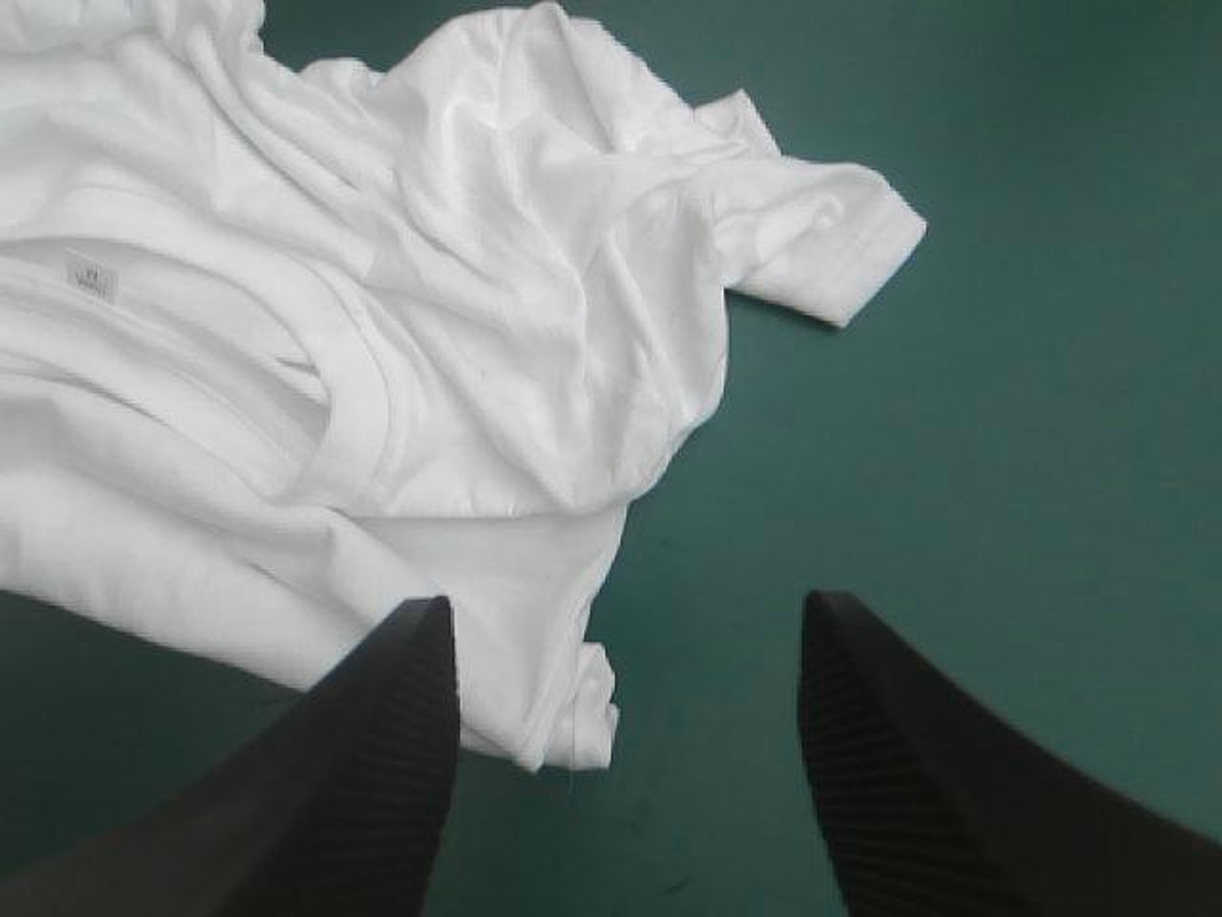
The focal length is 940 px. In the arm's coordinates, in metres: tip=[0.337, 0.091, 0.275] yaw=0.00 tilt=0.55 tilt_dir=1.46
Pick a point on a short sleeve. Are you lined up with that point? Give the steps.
Short sleeve: at (821, 237)
Where the gripper would land: (573, 620)
Offset right in the picture ≈ 0.085 m
Offset up in the picture ≈ 0.133 m
Picture right, in the arm's axes = (cos(yaw), sin(yaw)) = (cos(0.00), sin(0.00)) = (1.000, 0.000)
Picture up, in the arm's axes = (-sin(yaw), cos(yaw)) = (0.000, 1.000)
Move = offset right * picture right + offset up * picture up = 0.085 * (1.000, 0.000) + 0.133 * (0.000, 1.000) = (0.085, 0.133) m
Target = tip + move = (0.337, 0.091) + (0.085, 0.133) = (0.422, 0.224) m
Length of the move = sqrt(0.085^2 + 0.133^2) = 0.158 m
Lined up (within 0.02 m)? 0.158 >= 0.02, so no
